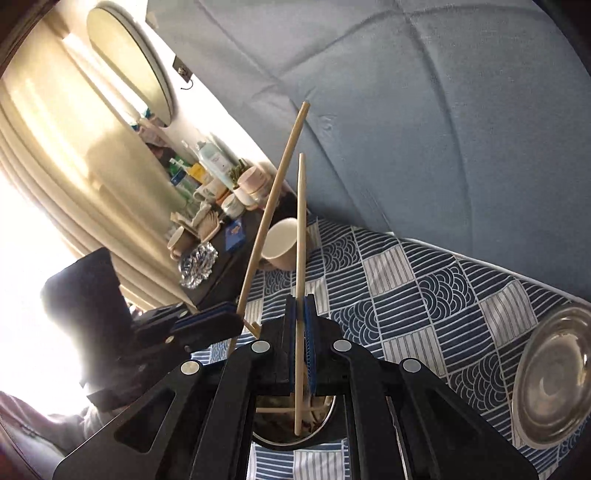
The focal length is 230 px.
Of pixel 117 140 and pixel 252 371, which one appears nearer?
pixel 252 371

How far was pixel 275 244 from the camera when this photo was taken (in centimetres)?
46.5

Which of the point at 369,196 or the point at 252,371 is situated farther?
the point at 369,196

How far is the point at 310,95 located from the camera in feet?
0.747

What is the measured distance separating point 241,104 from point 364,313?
0.400 metres

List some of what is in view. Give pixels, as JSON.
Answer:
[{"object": "steel bowl", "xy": [554, 373]}]

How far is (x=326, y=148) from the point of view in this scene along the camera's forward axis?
0.304 metres

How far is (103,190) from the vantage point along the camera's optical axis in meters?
0.705

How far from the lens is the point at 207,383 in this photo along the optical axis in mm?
64

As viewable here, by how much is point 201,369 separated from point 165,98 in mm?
665

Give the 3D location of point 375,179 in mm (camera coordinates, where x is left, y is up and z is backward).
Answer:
(-109, 89, -287)

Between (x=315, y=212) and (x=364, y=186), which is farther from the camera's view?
(x=315, y=212)

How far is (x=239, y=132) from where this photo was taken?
43.6cm

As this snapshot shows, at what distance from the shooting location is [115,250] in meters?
0.741

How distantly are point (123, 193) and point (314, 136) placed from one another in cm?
90.7

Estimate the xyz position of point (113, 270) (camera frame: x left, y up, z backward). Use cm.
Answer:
(16.7, -2.4, -16.0)

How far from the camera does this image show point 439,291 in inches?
10.75

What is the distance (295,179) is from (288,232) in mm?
111
